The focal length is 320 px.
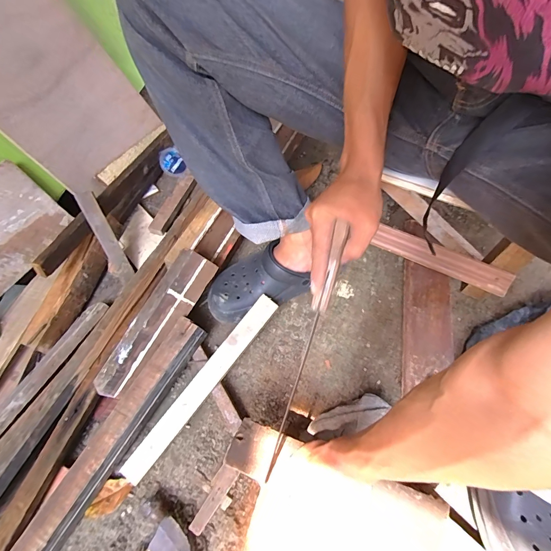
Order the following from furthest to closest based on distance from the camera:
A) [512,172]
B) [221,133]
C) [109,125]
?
[109,125] > [221,133] > [512,172]

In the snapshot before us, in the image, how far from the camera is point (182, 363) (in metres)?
0.554

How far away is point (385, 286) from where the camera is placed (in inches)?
25.52

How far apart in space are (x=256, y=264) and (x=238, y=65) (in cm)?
31.9

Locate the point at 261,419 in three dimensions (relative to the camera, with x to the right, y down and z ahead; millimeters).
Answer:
(-23, 246, 552)

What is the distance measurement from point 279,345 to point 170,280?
22.9cm

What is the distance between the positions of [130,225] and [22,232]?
7.68 inches

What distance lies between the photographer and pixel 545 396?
0.161m

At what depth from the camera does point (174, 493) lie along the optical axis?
1.678 ft

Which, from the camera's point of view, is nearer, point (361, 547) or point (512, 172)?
point (512, 172)

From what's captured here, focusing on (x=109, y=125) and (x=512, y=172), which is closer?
(x=512, y=172)

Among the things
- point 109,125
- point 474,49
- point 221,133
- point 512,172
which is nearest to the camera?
point 474,49

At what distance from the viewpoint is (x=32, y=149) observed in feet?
2.014

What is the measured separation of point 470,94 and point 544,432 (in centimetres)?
30.6

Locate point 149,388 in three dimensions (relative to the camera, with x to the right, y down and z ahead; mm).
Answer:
(-198, 178, 510)

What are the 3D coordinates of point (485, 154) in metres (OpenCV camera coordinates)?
(0.203, -0.117, 0.313)

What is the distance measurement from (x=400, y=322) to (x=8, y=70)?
33.75 inches

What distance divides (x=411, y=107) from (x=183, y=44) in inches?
10.75

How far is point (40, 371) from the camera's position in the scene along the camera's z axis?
567 millimetres

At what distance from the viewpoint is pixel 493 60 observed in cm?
21.6

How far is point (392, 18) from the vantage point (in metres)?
0.258

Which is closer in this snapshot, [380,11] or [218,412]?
[380,11]

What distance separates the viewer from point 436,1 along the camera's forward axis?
209mm
